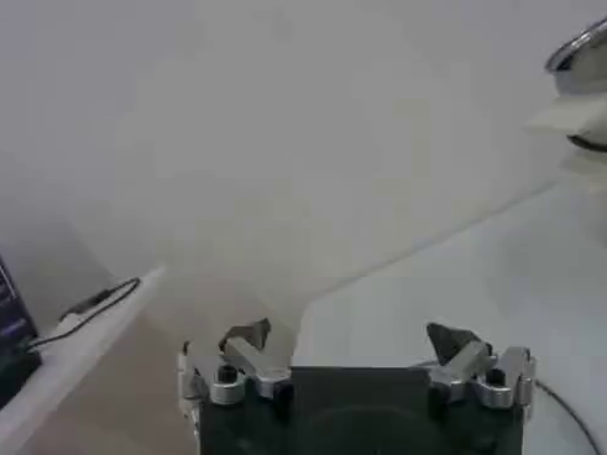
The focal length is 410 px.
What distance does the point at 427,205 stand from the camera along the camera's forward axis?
0.674 meters

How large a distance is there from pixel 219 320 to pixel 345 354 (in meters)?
0.343

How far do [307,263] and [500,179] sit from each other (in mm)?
358

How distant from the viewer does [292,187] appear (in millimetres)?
693

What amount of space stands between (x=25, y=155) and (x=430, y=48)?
69.6cm

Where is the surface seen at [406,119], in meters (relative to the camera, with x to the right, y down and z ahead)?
(0.161, -0.169, 0.628)

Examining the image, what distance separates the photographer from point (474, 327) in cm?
46.2

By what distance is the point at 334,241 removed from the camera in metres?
0.721

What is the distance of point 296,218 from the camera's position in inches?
28.10

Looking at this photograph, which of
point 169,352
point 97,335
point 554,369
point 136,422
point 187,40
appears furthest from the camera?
point 136,422

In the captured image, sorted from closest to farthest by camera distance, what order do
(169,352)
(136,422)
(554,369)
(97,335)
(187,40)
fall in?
(554,369) < (97,335) < (187,40) < (169,352) < (136,422)

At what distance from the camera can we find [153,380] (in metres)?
0.893

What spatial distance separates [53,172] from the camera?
73.7 cm

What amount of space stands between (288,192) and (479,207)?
0.321 metres

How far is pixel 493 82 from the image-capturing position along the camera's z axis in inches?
23.24

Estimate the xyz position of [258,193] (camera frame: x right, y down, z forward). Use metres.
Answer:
(-0.075, -0.058, 0.705)

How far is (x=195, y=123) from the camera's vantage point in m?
0.674

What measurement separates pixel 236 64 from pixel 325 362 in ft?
1.515

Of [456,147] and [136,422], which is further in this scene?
[136,422]

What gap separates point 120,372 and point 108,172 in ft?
1.458

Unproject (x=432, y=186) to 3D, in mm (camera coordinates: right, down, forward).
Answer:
(213, -68, 661)

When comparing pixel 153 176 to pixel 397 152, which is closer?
pixel 397 152

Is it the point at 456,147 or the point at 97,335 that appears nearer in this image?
the point at 97,335
